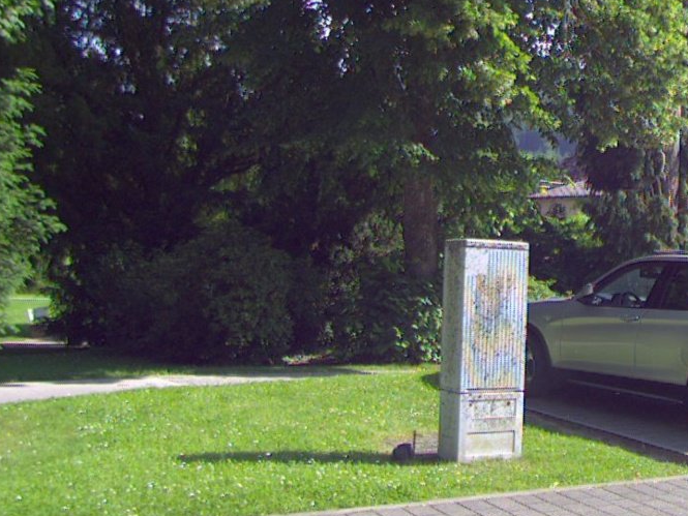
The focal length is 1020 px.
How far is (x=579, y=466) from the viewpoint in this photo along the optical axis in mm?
7404

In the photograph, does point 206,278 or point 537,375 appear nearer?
point 537,375

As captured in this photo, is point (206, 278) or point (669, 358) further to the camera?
point (206, 278)

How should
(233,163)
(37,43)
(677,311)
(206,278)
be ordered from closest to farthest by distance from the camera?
(677,311) → (206,278) → (37,43) → (233,163)

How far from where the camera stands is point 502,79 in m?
16.1

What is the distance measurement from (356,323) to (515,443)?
11.3 meters

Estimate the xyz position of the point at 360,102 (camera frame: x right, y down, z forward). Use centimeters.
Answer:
(32, -241, 1672)

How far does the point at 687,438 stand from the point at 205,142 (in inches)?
850

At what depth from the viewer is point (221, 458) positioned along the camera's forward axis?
7.39m

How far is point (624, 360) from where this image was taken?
1000 cm

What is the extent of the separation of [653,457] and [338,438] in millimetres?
2539

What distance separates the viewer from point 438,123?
2041cm

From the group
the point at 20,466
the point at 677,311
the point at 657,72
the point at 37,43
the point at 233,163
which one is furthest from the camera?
the point at 233,163

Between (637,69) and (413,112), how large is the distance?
4.33m

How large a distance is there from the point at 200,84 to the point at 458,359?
74.7 ft

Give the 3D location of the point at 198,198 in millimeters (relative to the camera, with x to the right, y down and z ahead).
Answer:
(-3699, -1477, 27051)

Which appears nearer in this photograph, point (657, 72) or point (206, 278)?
point (657, 72)

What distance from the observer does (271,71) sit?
67.3 feet

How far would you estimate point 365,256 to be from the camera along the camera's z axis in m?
23.1

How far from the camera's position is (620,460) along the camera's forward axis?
7.59 meters

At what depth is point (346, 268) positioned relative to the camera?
74.9 feet

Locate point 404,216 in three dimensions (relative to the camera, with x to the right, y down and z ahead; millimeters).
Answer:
(1198, -766, 19704)

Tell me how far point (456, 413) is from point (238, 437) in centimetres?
180
